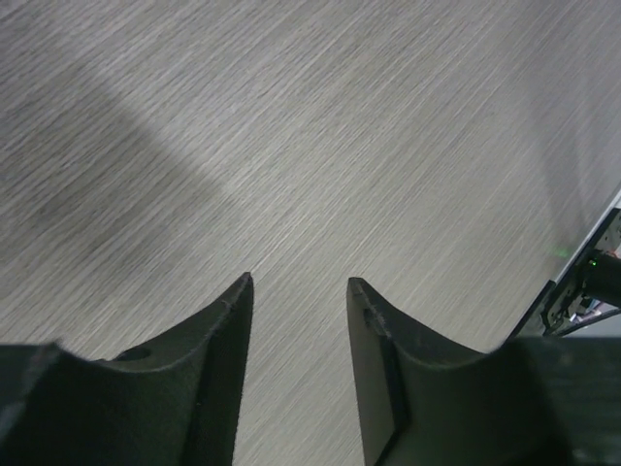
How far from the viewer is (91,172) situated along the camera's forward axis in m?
0.166

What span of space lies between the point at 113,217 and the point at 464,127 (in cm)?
25.8

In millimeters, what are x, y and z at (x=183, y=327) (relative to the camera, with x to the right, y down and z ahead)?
(-31, 23, 93)

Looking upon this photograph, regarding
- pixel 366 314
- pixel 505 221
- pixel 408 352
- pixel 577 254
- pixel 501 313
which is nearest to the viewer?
pixel 408 352

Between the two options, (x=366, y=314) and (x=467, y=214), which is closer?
(x=366, y=314)

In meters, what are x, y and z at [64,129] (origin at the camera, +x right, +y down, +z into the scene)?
(-0.102, -0.044, 0.156)

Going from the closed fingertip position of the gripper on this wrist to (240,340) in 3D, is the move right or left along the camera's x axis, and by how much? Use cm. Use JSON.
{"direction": "left", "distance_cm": 1.8}

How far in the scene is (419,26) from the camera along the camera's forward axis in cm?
24.7

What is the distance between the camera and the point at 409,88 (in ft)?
0.844

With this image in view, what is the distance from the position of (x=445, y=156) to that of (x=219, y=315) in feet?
0.816

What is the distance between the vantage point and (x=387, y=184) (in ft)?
0.887

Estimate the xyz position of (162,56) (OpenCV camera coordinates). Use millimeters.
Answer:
(-67, -80, 169)

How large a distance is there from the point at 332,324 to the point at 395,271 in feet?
0.220

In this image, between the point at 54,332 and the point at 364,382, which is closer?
the point at 364,382

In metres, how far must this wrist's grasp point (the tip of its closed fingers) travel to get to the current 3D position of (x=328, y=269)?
0.113

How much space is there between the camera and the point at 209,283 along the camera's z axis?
8.40 inches

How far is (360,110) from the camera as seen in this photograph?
0.783 feet

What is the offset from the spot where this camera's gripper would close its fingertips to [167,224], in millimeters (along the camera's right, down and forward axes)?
(-69, -23, 42)

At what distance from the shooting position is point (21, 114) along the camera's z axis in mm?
147

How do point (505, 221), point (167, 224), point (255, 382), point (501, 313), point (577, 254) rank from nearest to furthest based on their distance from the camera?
point (167, 224) < point (255, 382) < point (505, 221) < point (501, 313) < point (577, 254)

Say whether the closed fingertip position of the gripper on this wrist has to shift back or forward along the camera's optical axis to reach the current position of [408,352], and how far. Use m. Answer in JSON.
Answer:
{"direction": "back", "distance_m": 0.076}

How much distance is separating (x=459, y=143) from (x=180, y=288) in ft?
0.772

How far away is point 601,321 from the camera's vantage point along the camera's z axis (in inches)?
22.15

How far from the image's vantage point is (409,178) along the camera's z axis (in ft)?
0.923

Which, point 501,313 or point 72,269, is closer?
point 72,269

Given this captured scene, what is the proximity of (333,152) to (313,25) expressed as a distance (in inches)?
2.80

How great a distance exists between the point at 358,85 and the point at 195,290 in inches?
6.11
